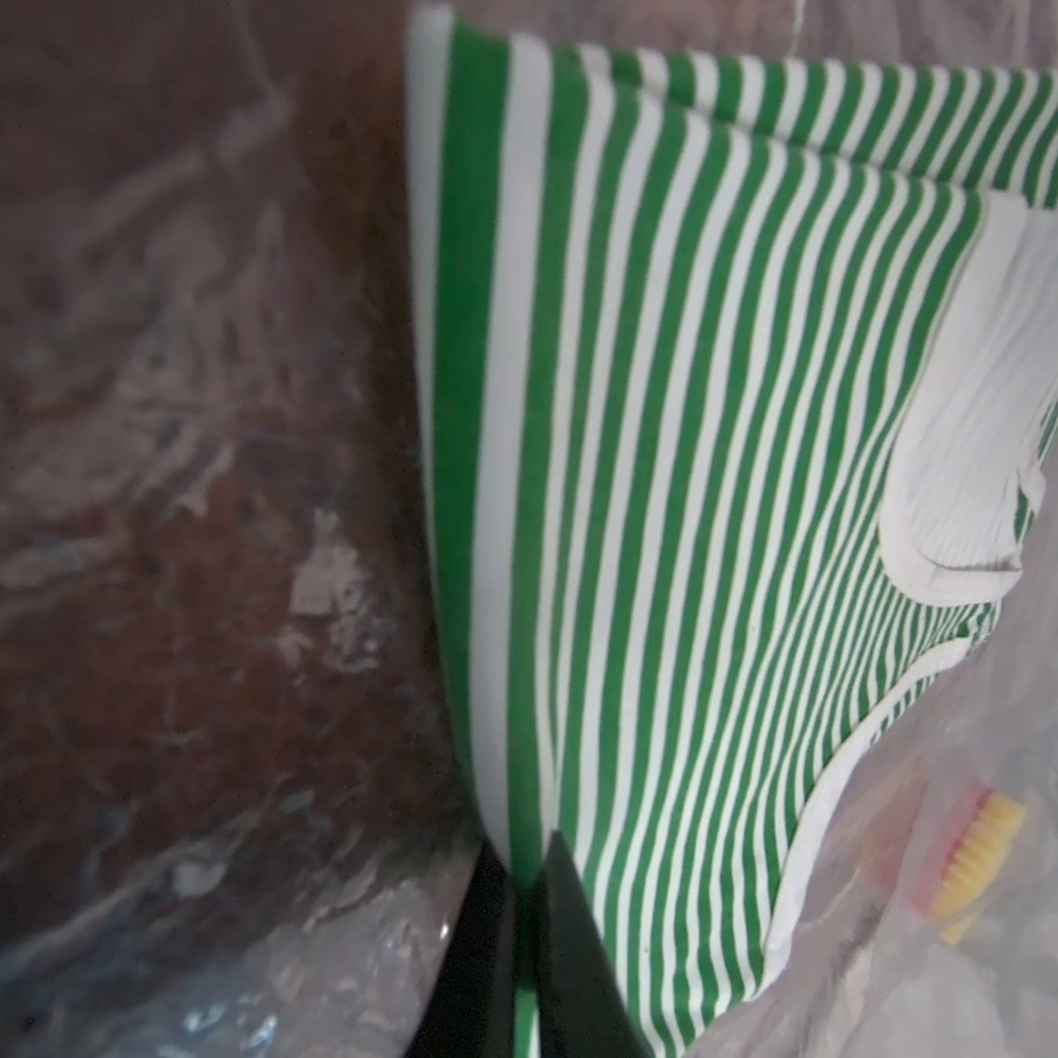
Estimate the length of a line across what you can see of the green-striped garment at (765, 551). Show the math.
Actual span ≈ 20.7 cm
Edge pixels: (725, 1009), (809, 62)
Apparent span = √((809 - 725)² + (1009 - 62)²) = 951 px
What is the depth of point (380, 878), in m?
0.09
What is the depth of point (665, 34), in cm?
7.1
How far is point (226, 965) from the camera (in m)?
0.07
